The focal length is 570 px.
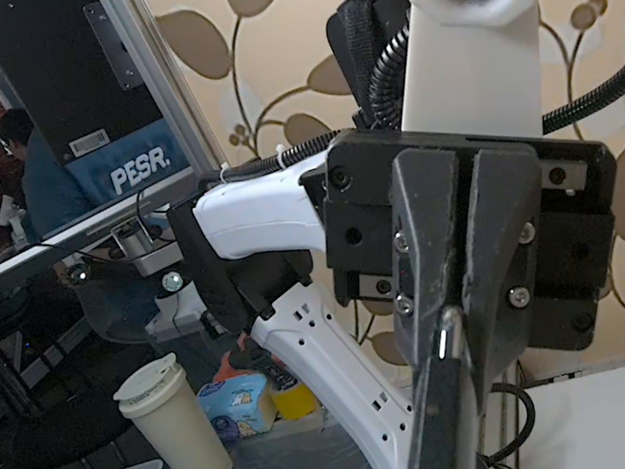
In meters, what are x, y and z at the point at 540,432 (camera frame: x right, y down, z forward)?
(0.284, 0.231, 0.670)

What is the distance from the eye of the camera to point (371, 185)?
196mm

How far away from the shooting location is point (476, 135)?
19.7 cm

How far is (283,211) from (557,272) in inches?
9.24

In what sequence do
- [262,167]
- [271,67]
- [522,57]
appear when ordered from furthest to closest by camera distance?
[271,67] > [262,167] > [522,57]

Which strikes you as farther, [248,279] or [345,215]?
[248,279]

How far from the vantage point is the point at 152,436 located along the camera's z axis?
0.869m

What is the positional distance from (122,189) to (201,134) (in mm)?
205

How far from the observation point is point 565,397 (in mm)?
692

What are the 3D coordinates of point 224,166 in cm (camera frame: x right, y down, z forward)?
(-10.9, -8.8, 82.7)

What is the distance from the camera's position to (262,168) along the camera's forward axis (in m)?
0.435

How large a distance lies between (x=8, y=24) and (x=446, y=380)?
2.922 feet

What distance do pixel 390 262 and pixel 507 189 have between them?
6.1 centimetres

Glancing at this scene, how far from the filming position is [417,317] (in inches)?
5.44

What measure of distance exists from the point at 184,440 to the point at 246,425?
0.403ft

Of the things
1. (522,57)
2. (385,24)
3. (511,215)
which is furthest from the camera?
(385,24)

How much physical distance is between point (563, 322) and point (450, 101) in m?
0.084

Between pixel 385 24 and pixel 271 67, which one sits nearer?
pixel 385 24

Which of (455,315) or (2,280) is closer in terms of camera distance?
(455,315)

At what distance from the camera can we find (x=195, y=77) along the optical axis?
0.793m

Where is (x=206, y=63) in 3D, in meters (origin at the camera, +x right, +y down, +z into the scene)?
(-0.125, -0.205, 0.780)

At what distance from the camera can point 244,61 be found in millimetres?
760

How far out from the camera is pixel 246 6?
2.392 ft
